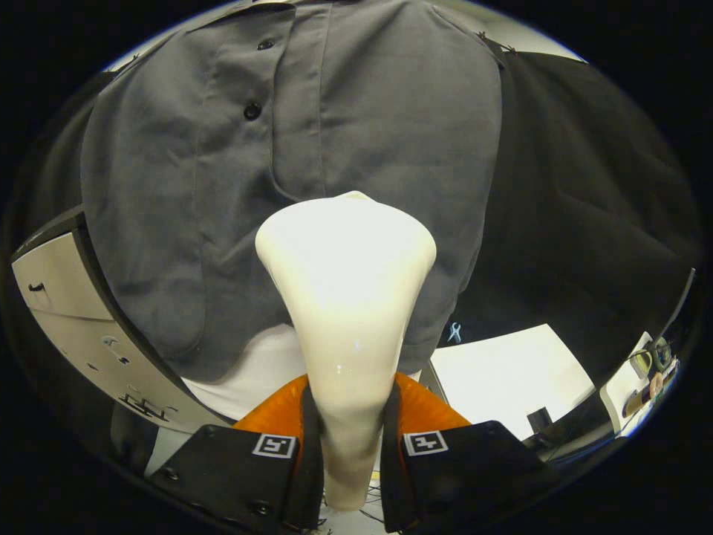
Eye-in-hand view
Prompt: Would you say the hanging grey shirt at x=287, y=148 or the white garment steamer at x=347, y=298 is farther from the camera? Return JSON.
Response: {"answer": "hanging grey shirt"}

Prompt: What is the distance between the white garment steamer at x=347, y=298 and the hanging grey shirt at x=287, y=148, measured point to point (millimeters)? Return JSON.
Response: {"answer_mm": 121}

Prompt: Camera distance of the spot at pixel x=286, y=114 (millimeters)? Return JSON.
Response: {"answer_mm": 132}

Prompt: I'd like the distance from the camera to the spot at pixel x=400, y=180. [millimeters] Return JSON.
Response: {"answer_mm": 160}

Prompt: Which is further off, the spot at pixel x=332, y=434 or the spot at pixel x=523, y=177? Return JSON.
Response: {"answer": "spot at pixel x=523, y=177"}

